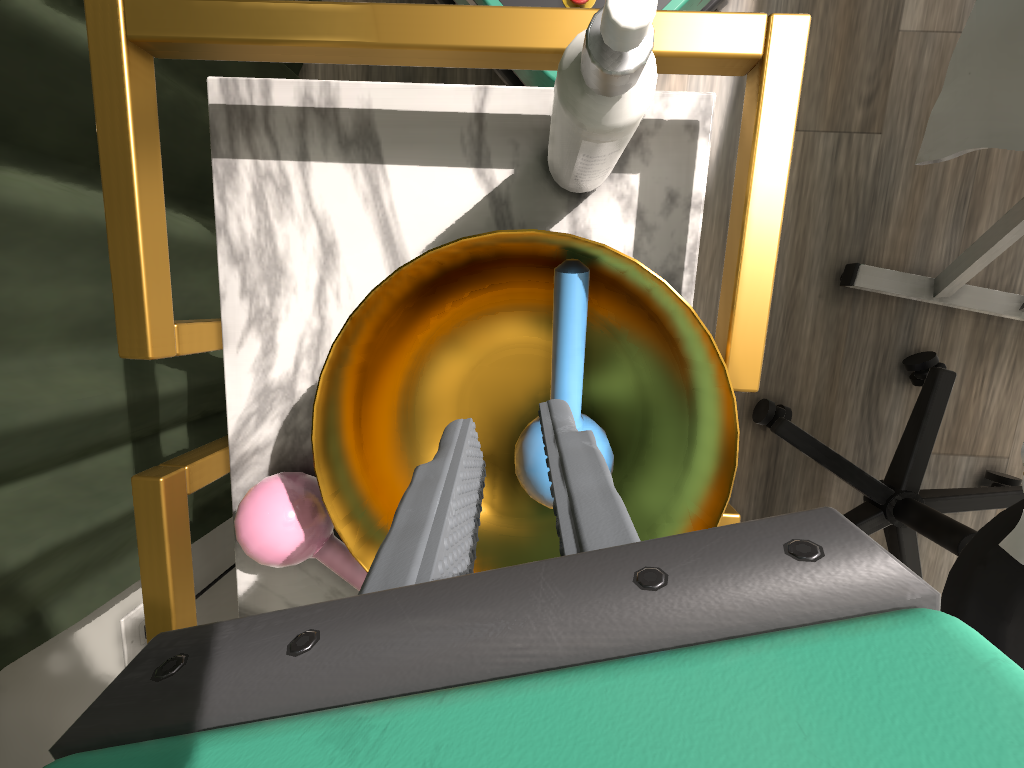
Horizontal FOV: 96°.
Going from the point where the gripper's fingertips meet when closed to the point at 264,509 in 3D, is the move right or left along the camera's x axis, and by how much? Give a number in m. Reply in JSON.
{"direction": "left", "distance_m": 0.133}

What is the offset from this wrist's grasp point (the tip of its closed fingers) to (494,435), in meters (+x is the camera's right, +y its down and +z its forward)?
(-0.011, 0.010, 0.099)

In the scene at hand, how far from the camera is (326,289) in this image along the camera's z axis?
0.275 m

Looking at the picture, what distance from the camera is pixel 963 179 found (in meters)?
0.857

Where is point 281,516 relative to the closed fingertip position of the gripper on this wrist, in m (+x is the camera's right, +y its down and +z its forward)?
(-0.124, 0.050, 0.064)

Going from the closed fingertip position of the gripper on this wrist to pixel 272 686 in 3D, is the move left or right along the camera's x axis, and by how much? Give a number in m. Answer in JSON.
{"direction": "left", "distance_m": 0.031}

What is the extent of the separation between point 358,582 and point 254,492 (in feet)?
0.268

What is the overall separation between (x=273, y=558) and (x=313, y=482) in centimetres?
4.4

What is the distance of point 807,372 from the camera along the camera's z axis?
3.046 ft

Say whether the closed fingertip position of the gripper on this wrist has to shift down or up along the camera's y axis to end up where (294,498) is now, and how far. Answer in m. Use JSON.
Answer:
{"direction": "down", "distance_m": 0.042}

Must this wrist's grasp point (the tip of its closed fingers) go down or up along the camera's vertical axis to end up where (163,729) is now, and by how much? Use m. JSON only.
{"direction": "down", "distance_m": 0.022}

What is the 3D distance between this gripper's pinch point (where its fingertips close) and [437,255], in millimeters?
81

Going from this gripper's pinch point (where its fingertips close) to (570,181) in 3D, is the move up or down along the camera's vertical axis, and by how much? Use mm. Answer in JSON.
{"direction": "up", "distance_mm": 125}

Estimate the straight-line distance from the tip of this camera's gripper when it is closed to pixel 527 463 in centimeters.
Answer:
5.6

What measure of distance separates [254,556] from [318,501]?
42 mm

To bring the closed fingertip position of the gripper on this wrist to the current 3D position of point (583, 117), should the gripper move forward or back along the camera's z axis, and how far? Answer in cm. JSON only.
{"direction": "back", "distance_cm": 2.1}

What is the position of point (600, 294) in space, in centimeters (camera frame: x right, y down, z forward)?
(4.5, -4.5, 23.5)

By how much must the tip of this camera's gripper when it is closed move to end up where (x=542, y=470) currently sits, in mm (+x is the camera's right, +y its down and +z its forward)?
(15, 22, 47)

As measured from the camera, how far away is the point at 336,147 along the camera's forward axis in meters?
0.261

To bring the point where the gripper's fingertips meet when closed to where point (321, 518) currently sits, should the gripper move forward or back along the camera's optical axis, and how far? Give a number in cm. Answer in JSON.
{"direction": "forward", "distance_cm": 7.8}
